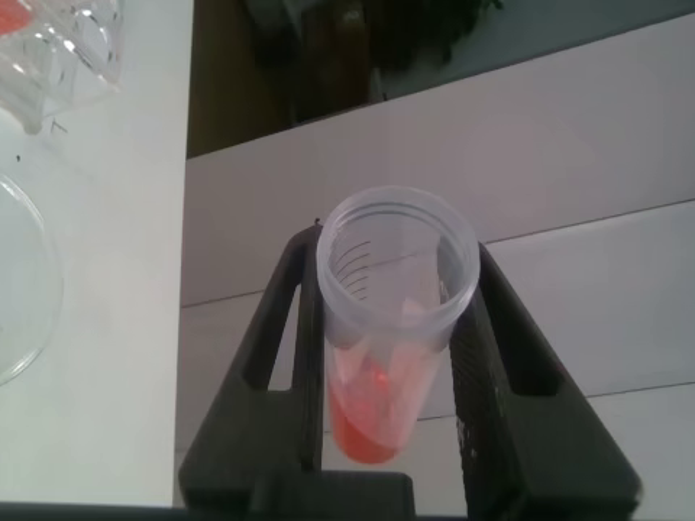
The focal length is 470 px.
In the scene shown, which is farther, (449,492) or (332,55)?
(332,55)

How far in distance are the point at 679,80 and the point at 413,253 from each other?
1.259 metres

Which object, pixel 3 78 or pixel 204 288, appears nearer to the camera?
pixel 3 78

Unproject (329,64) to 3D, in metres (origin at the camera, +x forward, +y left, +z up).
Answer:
(3.249, 0.126, 1.352)

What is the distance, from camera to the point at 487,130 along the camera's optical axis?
3.717 feet

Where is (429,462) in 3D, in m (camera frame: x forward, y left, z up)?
(0.943, -0.165, -0.408)

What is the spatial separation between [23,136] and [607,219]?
125.4cm

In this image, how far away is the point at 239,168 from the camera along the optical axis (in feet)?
4.079

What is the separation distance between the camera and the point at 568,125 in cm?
111.2

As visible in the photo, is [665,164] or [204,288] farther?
[204,288]

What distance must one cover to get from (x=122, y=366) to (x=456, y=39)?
3.829 metres

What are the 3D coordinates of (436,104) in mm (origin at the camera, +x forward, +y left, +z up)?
(1130, -213, 373)

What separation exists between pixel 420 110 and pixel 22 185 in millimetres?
984

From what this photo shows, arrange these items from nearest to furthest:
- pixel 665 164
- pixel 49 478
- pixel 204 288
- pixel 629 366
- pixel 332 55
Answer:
pixel 49 478 < pixel 629 366 < pixel 665 164 < pixel 204 288 < pixel 332 55

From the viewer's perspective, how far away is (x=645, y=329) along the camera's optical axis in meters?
1.071

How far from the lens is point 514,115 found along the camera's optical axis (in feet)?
3.660

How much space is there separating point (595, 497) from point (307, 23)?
11.410ft

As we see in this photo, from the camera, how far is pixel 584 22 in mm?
3345

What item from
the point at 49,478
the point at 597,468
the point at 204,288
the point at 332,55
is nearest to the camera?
the point at 597,468

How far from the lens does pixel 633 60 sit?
1.057 metres

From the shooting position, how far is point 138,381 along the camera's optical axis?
0.344m

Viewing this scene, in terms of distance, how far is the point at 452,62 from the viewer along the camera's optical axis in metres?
3.632

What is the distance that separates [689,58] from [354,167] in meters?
0.791
